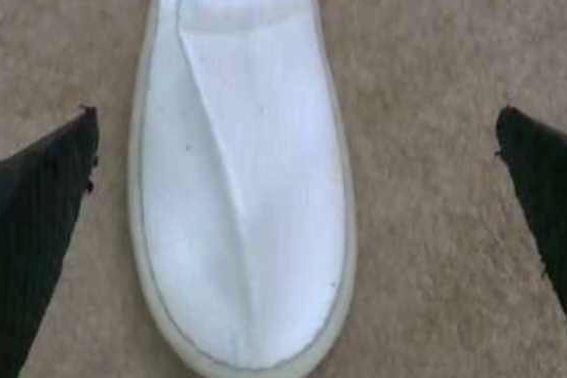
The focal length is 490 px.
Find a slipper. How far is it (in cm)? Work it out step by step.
Position in the image: (238, 102)
Edge pixels: (134, 85), (330, 70)
Apparent span = sqrt((330 - 134)**2 + (85 - 70)**2) = 197 px
Real span ~ 10.5 cm
Distance from the camera = focal length * real span / apparent span = 490 * 10.5 / 197 = 26.1 cm
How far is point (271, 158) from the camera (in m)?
0.24
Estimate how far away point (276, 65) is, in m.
0.25
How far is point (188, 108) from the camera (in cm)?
23.9
